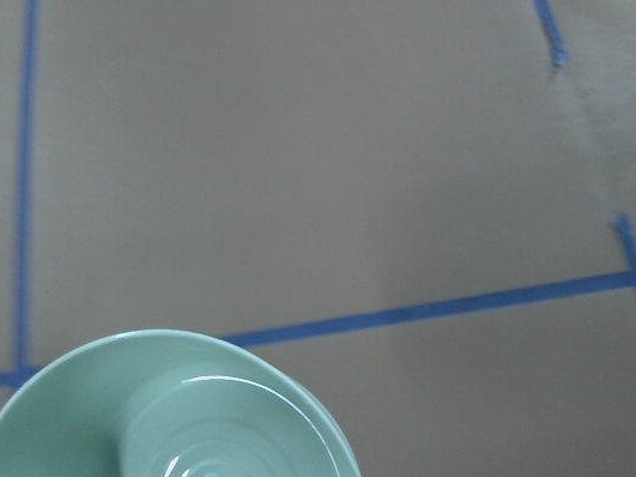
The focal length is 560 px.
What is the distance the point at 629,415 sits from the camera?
0.308m

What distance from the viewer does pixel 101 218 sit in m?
0.398

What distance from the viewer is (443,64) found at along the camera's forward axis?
40.0 cm

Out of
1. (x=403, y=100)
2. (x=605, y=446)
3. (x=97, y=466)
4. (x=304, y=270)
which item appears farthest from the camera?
(x=403, y=100)

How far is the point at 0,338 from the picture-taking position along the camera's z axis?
379 mm

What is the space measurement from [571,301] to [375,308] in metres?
0.118

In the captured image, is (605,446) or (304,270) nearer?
(605,446)

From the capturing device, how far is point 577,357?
32.2 cm

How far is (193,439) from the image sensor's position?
0.684 feet

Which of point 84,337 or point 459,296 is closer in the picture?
point 459,296

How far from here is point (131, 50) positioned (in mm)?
443

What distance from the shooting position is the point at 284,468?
20.6cm

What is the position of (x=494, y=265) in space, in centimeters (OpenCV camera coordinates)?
(11.0, 1.7, 34.7)

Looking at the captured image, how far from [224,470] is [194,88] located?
0.300m

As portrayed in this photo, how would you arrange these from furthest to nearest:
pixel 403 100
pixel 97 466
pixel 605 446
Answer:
pixel 403 100, pixel 605 446, pixel 97 466

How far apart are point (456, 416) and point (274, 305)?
0.130 m

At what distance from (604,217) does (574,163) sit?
41 millimetres

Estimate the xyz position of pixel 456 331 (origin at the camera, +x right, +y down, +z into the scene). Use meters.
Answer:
(0.085, 0.057, 0.337)

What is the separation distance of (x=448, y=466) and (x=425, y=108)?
0.234 meters

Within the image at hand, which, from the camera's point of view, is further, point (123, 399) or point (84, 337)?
point (84, 337)

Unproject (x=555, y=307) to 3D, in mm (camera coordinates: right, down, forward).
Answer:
(143, 42, 333)

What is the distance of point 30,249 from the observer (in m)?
0.398

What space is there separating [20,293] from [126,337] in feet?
0.805
